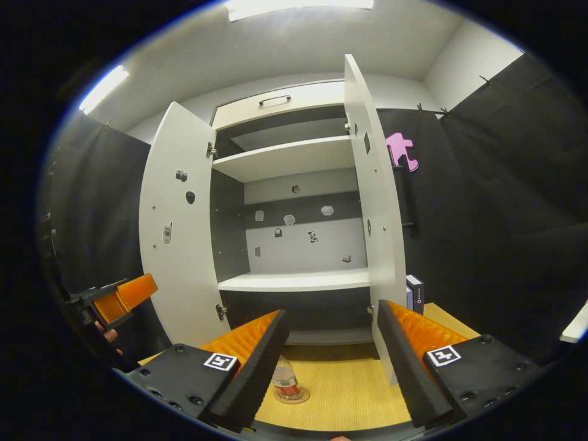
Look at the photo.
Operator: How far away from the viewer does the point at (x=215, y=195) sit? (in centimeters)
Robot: 64.9 cm
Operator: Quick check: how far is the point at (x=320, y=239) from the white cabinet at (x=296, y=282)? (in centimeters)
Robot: 27.0 cm
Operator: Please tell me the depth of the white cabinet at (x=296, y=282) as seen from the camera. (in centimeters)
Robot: 57.0 cm
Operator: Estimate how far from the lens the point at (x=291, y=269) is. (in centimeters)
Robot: 79.6 cm
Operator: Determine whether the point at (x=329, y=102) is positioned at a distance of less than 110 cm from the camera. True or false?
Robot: true
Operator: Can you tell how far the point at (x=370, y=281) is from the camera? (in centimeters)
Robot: 45.9 cm
